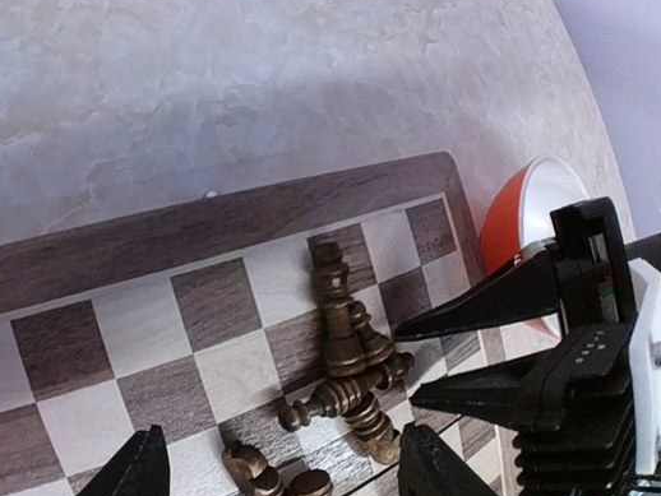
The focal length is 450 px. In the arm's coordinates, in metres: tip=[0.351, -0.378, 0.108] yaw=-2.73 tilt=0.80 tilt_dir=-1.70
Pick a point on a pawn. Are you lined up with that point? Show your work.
Pawn: at (310, 487)
Spot straight below the gripper: (190, 401)
Error right in the image ~ 0.044 m
Error up in the image ~ -0.039 m
Image right, in the arm's axes = (cos(yaw), sin(yaw)) = (cos(-2.73), sin(-2.73)) = (-0.916, -0.400)
Image up, in the arm's axes = (-sin(yaw), cos(yaw)) = (0.400, -0.916)
Move = error right * image right + error up * image up = 0.044 * (-0.916, -0.400) + (-0.039) * (0.400, -0.916) = (-0.056, 0.018) m
Goal = tip + move = (0.351, -0.378) + (-0.056, 0.018) = (0.295, -0.360) m
Length of the move = sqrt((-0.056)**2 + 0.018**2) = 0.059 m
Lined up (within 0.02 m)? 0.059 >= 0.02, so no
